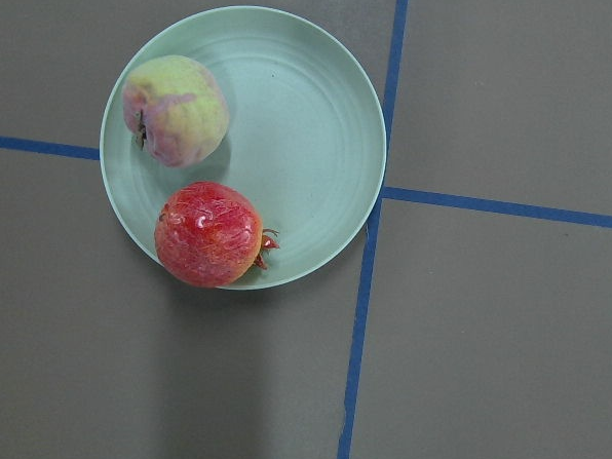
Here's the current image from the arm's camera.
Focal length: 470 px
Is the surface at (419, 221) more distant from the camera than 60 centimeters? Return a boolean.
False

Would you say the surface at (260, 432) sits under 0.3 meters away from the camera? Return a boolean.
False

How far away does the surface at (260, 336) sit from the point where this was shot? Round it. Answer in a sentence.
The surface at (260, 336) sits 40 centimeters from the camera.

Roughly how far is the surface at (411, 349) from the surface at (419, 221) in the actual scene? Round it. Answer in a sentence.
Taking depth into account, the surface at (411, 349) and the surface at (419, 221) are 11 centimeters apart.

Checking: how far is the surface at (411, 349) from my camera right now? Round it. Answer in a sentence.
The surface at (411, 349) appears at a camera distance of 40 centimeters.

